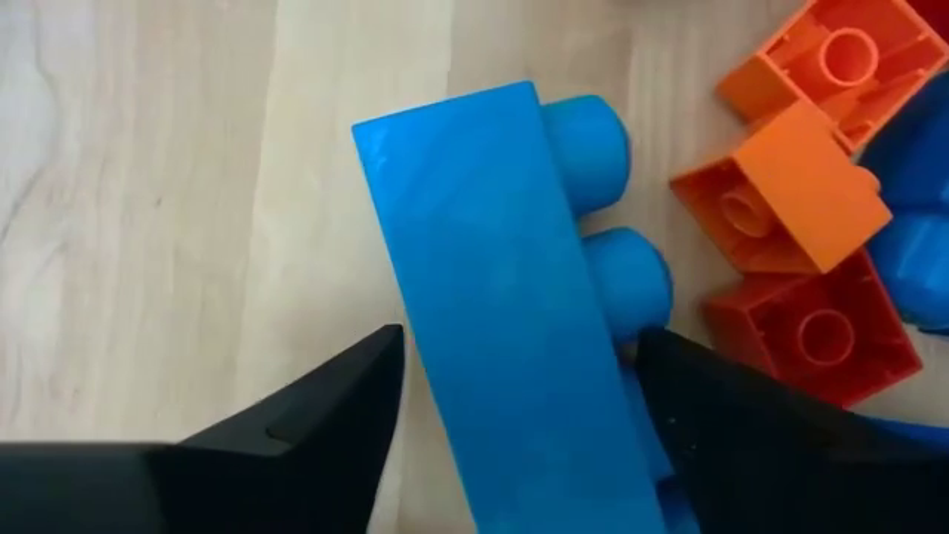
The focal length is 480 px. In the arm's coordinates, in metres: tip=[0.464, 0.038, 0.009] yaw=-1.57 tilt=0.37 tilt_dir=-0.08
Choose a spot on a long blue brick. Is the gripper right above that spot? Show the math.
Long blue brick: pixel (490, 297)
Where the gripper would land: (523, 355)
Error right in the picture ~ -0.009 m
Error up in the picture ~ 0.014 m
Picture right, in the arm's axes = (cos(yaw), sin(yaw)) = (cos(-1.57), sin(-1.57)) = (0.001, -1.000)
Picture up, in the arm's axes = (-sin(yaw), cos(yaw)) = (1.000, 0.001)
Move = error right * picture right + error up * picture up = -0.009 * (0.001, -1.000) + 0.014 * (1.000, 0.001) = (0.014, 0.009) m
New position = tip + move = (0.464, 0.038) + (0.014, 0.009) = (0.478, 0.047) m
Distance to move = sqrt(0.014**2 + 0.009**2) = 0.017 m
Lined up (within 0.02 m)? 0.017 < 0.02, so yes
